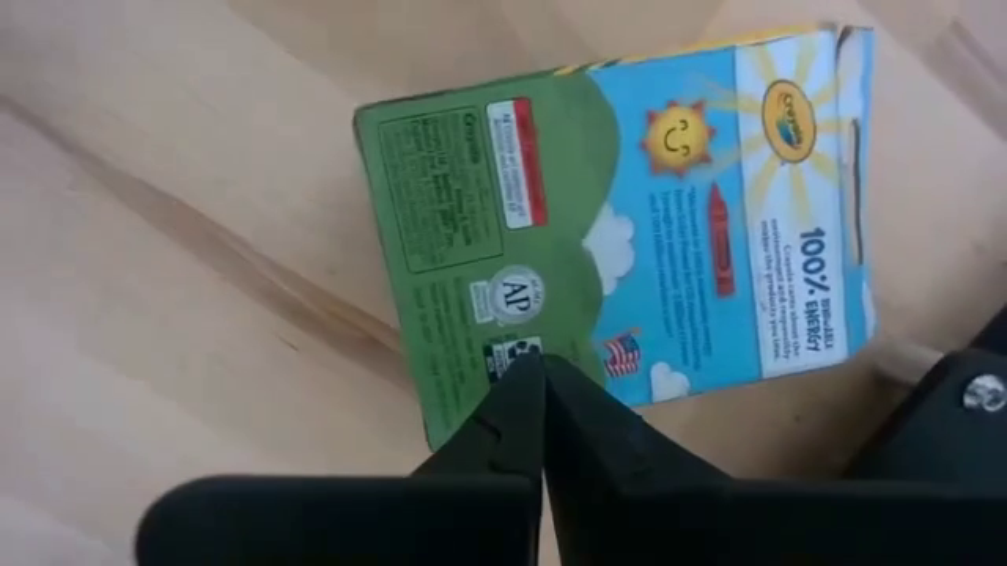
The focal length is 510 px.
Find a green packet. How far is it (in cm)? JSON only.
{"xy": [617, 197], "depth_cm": 10.0}
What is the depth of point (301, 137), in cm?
12.2
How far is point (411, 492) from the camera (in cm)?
3.5
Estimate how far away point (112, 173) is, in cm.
12.1
